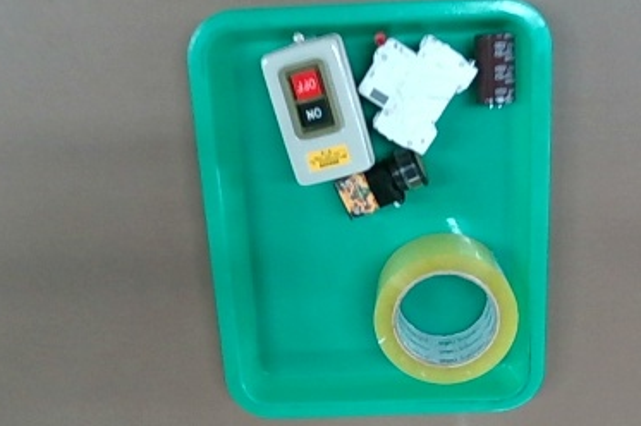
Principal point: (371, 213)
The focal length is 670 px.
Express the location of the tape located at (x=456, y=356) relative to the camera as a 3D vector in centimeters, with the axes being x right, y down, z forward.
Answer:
[6.8, 11.5, 53.5]
